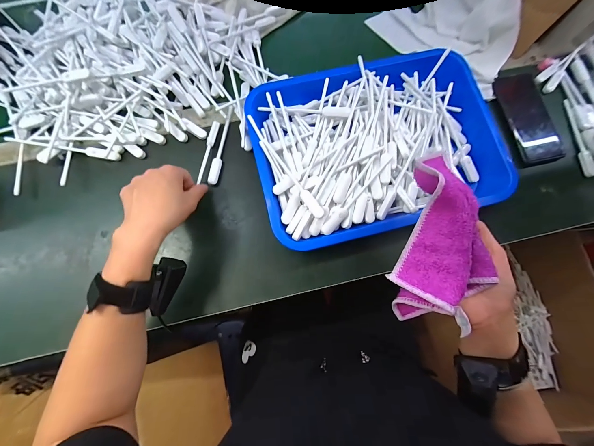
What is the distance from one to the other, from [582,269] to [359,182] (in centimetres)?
84.3

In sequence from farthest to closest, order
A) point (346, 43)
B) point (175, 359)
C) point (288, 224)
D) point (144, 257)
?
1. point (175, 359)
2. point (346, 43)
3. point (288, 224)
4. point (144, 257)

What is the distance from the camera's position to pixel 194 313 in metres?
0.40

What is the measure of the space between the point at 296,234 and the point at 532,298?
3.261ft

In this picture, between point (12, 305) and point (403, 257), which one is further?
point (12, 305)

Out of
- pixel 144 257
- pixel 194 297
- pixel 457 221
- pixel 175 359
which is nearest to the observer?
pixel 457 221

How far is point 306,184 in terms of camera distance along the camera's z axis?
365mm

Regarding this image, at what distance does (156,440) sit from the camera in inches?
20.36

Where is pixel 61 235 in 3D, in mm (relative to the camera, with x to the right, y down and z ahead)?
(-362, 19, 392)

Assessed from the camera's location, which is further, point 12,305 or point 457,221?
point 12,305

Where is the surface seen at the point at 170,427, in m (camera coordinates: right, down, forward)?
(-0.270, 0.434, 0.542)

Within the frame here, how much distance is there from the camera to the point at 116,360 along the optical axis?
267 mm

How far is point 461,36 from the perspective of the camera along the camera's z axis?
45.5 cm

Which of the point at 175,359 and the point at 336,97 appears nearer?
the point at 336,97

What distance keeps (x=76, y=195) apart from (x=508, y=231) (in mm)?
684

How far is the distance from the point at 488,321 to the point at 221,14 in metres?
0.61

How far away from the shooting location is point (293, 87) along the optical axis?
0.40 m

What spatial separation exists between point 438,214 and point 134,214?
32.4cm

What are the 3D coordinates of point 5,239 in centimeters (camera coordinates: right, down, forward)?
(-43.5, 2.4, 37.9)

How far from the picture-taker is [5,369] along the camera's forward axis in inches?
17.75

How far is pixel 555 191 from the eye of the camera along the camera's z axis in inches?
16.49

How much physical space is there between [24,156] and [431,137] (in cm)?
64.0

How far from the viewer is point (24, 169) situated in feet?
1.30
